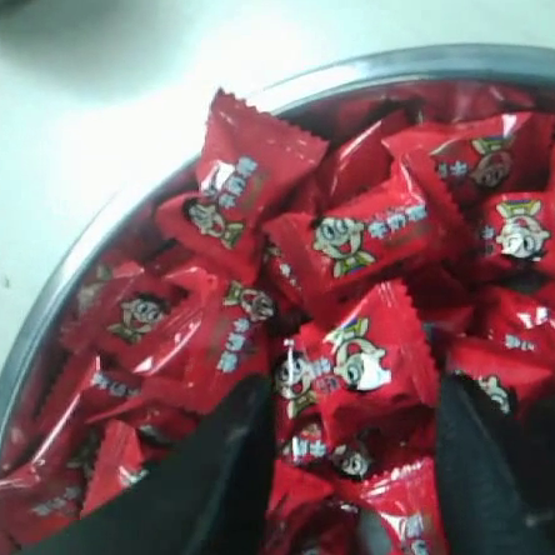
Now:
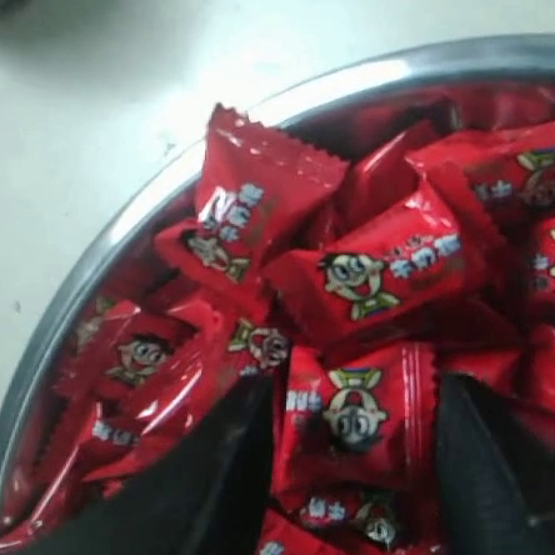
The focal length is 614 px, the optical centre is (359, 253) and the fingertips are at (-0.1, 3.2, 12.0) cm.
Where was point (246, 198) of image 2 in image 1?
[243, 170]
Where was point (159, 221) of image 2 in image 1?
[161, 194]
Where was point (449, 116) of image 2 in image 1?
[417, 110]
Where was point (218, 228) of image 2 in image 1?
[217, 195]
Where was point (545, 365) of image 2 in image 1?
[492, 318]
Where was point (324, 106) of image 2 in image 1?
[310, 98]
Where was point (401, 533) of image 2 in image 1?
[372, 465]
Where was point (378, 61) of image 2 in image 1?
[357, 61]
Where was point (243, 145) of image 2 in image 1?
[240, 125]
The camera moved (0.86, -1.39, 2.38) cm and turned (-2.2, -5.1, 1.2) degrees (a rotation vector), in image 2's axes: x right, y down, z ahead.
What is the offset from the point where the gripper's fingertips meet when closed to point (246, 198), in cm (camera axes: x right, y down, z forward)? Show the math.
Match in image 1: (243, 170)
Lens distortion: small
Corrected for the turn = (243, 170) rotated by (2.2, 5.1, -1.2) degrees = (296, 149)
Disparity in x = 296 - 246 = 50 px
Pixels from centre = 296 - 359 = -63 px
Depth = (focal length · move right - pixels from centre · move ahead) / disparity = (614 · 0.86 - (-63) · 2.38) / 50 = (528.04 - (-149.94)) / 50 = 677.98 / 50 = 13.6 cm
Right of the camera = (x - centre x) · depth / focal length = (246 - 359) · 13.6 / 614 = -2.5 cm
Down from the camera = (y - centre y) · depth / focal length = (198 - 253) · 13.6 / 614 = -1.2 cm
From the fingertips = (right, down, depth) - fingertips = (-2.5, -1.2, 13.6) - (-0.1, 3.2, 12.0) = (-2.4, -4.4, 1.6) cm
Would the fingertips close on that exact spot? no
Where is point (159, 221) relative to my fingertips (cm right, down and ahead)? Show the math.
Match in image 1: (161, 194)
Lens distortion: small
Corrected for the turn = (161, 194) rotated by (2.2, 5.1, -1.2) degrees = (218, 175)
Disparity in x = 218 - 159 = 59 px
Pixels from centre = 218 - 359 = -141 px
Depth = (focal length · move right - pixels from centre · move ahead) / disparity = (614 · 0.86 - (-141) · 2.38) / 59 = (528.04 - (-335.58)) / 59 = 863.62 / 59 = 14.6 cm
Right of the camera = (x - centre x) · depth / focal length = (159 - 359) · 14.6 / 614 = -4.8 cm
Down from the camera = (y - centre y) · depth / focal length = (221 - 253) · 14.6 / 614 = -0.8 cm
From the fingertips = (right, down, depth) - fingertips = (-4.8, -0.8, 14.6) - (-0.1, 3.2, 12.0) = (-4.7, -4.0, 2.6) cm
Would the fingertips close on that exact spot? no
